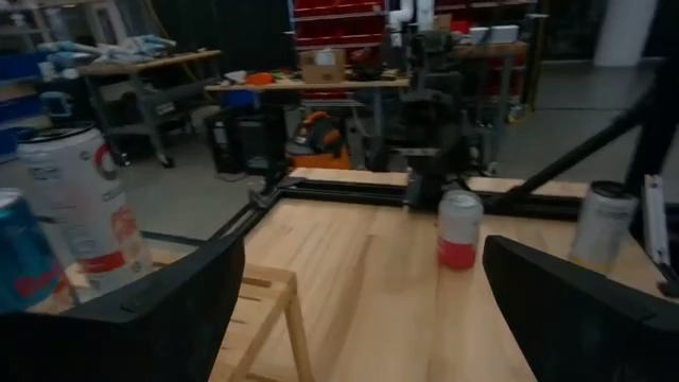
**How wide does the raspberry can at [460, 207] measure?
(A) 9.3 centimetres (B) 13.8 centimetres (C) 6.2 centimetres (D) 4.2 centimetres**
C

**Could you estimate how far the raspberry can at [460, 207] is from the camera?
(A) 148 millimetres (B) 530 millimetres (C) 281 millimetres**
B

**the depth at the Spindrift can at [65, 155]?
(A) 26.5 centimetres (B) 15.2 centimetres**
A

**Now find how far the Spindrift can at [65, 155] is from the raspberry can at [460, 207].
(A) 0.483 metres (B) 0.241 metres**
A

